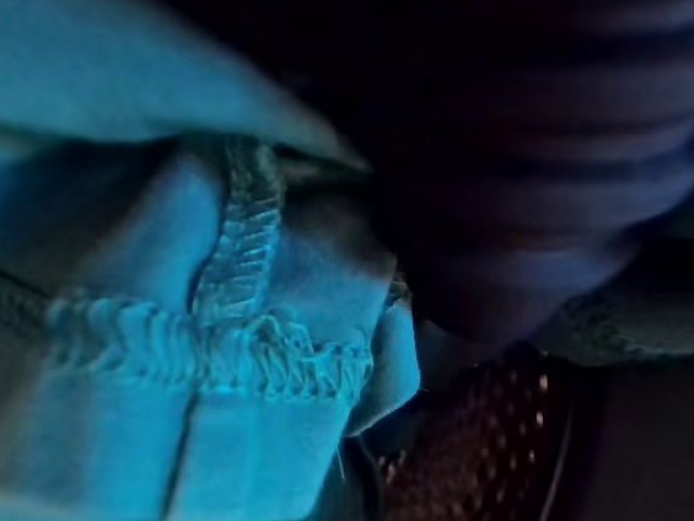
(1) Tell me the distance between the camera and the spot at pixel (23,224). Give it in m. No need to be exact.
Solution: 0.07 m
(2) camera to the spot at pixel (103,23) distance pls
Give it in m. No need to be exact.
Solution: 0.06 m
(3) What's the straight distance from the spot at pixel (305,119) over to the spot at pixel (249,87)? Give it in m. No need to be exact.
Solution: 0.01 m
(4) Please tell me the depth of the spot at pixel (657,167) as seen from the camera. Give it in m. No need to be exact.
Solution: 0.07 m
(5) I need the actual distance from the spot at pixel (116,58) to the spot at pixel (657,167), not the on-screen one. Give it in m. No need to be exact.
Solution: 0.09 m
